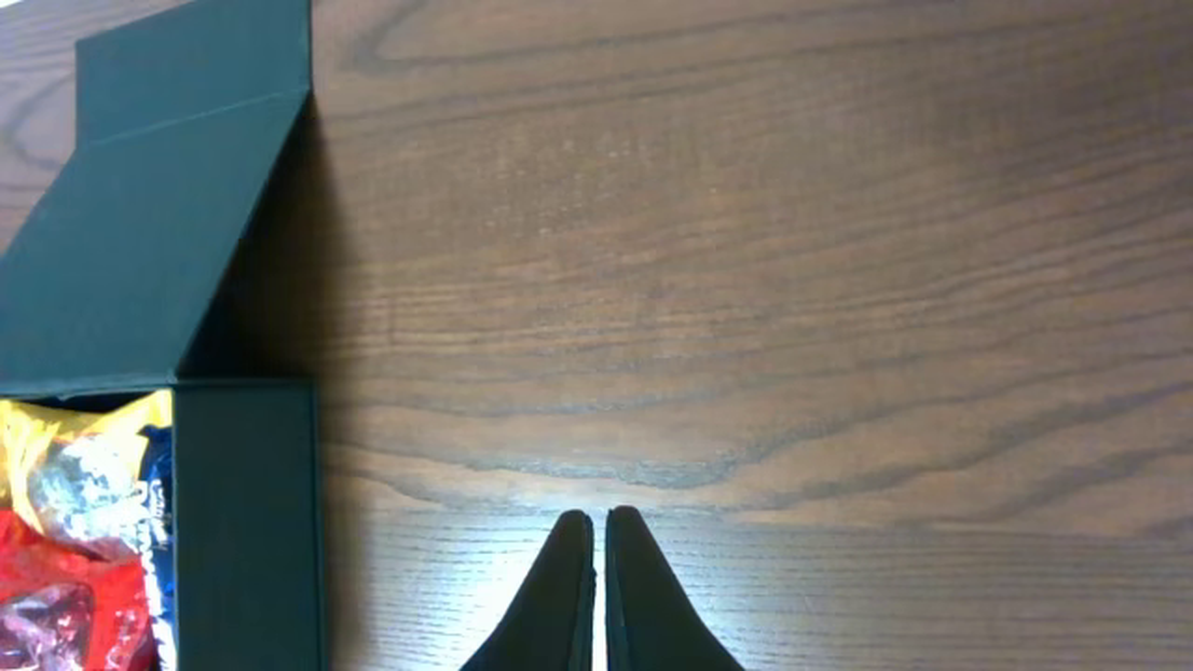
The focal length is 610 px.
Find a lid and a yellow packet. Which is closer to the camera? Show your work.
Lid: pixel (192, 75), depth ≈ 37.0 cm
Yellow packet: pixel (71, 450), depth ≈ 30.8 cm
Comparison: 30.8 < 37.0
Answer: yellow packet
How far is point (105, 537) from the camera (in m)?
0.305
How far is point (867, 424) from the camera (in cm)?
24.0
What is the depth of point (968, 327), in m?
0.230
